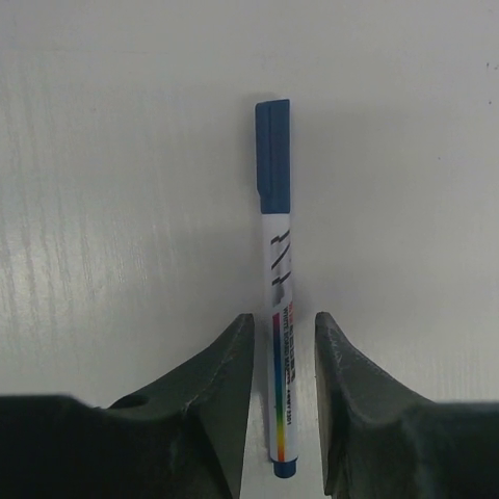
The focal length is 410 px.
The forward distance from the fingertips along the gripper's pointing direction to the blue cap near 272,113 is 4.8cm.
For the fingers to line up with the blue cap near 272,113, the hand should shift 0.3cm left.
